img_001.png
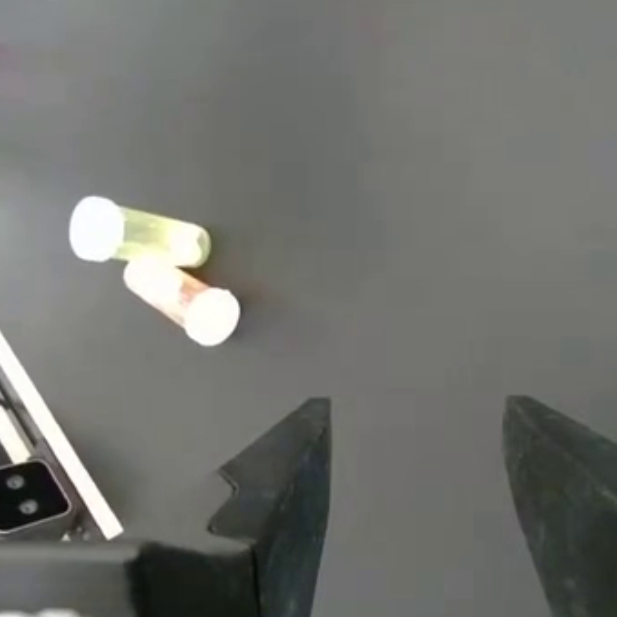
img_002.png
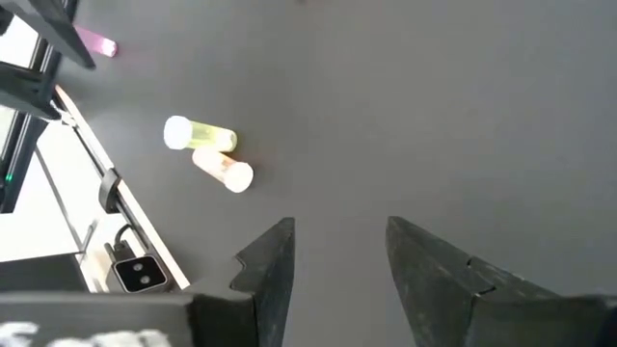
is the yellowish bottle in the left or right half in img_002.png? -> Left
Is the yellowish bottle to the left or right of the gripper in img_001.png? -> Left
